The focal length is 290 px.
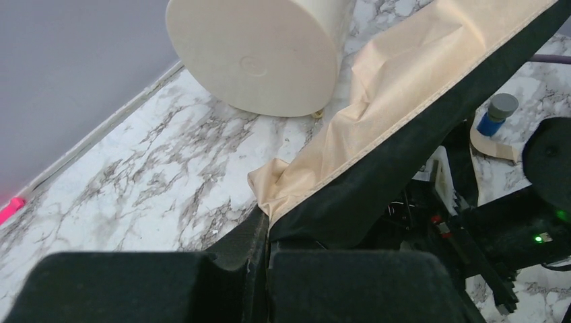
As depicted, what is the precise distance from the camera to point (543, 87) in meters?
0.468

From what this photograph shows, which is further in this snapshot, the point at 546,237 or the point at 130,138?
the point at 130,138

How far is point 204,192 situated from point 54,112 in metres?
0.300

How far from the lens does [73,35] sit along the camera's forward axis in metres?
0.455

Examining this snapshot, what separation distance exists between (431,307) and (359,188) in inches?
3.24

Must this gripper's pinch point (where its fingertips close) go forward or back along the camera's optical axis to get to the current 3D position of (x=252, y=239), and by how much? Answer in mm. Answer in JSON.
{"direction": "back", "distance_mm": 62}

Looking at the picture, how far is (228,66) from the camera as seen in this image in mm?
405

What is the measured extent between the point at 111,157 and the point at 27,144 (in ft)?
0.426

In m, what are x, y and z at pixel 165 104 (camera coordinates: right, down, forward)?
(-0.237, -0.117, 0.563)

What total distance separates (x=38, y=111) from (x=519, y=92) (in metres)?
0.790

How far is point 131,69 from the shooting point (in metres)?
0.556

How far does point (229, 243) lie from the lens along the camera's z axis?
8.6 centimetres

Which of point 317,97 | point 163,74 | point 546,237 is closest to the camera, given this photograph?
point 546,237

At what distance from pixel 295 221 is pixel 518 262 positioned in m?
0.221

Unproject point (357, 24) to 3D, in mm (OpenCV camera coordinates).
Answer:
(140, -285, 588)

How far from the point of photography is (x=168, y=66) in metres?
0.611

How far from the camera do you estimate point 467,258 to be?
0.233m

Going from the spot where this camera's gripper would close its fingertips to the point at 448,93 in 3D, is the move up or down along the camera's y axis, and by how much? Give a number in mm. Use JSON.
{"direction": "up", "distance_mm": 46}

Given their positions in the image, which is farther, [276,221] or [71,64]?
[71,64]

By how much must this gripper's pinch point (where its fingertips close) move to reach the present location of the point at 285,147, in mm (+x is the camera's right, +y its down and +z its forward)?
(3, -48, 334)

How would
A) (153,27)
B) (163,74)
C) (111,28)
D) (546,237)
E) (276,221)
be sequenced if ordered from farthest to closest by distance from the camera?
(163,74) → (153,27) → (111,28) → (546,237) → (276,221)

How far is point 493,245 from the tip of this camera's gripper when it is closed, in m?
0.191

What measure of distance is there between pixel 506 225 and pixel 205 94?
0.505 meters

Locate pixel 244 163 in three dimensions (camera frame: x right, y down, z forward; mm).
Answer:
(-72, -3, 480)

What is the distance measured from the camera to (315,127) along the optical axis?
491mm

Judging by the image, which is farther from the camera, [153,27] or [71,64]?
[153,27]

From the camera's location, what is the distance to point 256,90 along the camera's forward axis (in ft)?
1.441
